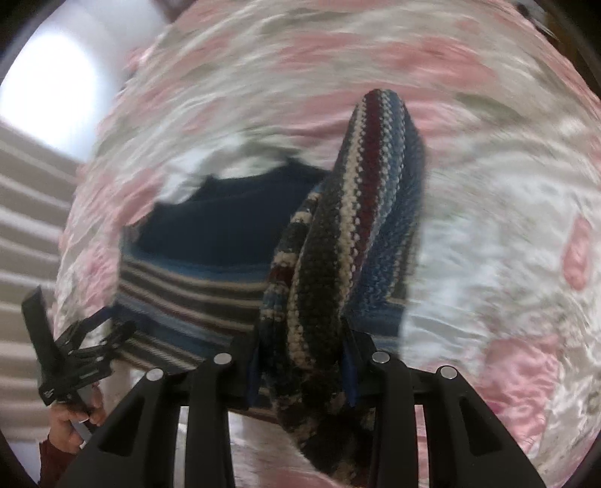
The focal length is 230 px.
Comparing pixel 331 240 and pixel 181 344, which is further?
pixel 181 344

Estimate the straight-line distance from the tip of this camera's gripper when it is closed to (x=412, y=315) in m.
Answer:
0.122

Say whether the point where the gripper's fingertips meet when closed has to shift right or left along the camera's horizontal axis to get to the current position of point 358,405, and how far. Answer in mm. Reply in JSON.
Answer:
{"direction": "right", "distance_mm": 18}

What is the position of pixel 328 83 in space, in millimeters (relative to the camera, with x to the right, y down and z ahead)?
(41, -254, 272)

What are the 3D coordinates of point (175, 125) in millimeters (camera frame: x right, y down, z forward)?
(-249, -258, 357)

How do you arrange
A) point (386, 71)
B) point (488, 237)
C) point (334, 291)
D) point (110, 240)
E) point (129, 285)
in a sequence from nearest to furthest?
point (334, 291) < point (488, 237) < point (386, 71) < point (129, 285) < point (110, 240)

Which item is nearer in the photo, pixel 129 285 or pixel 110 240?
pixel 129 285

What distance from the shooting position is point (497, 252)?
166 mm

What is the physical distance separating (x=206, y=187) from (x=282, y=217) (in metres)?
0.128

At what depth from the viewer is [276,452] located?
0.194 metres

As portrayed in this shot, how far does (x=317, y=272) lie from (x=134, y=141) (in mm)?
588

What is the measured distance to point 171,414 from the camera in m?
0.054

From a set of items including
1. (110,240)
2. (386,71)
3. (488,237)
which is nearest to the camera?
(488,237)

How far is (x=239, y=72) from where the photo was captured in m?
0.340

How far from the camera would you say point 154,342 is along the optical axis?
26.5 cm

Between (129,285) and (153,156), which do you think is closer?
(129,285)

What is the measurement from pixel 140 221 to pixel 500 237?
49.9 cm

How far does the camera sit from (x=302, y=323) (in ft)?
0.316

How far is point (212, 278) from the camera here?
252mm

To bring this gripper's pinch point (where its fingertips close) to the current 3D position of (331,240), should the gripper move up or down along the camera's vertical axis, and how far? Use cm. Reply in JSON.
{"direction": "up", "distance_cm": 4.3}

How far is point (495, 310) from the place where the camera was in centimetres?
15.8

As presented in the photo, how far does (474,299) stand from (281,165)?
25.3 cm

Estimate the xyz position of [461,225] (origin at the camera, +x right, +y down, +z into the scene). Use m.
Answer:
(0.158, -0.030, 0.187)

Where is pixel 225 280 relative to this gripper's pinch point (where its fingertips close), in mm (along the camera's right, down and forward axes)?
(-84, -9, 118)

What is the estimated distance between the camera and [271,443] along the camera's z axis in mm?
198

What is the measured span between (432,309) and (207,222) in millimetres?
274

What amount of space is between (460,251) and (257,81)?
0.405m
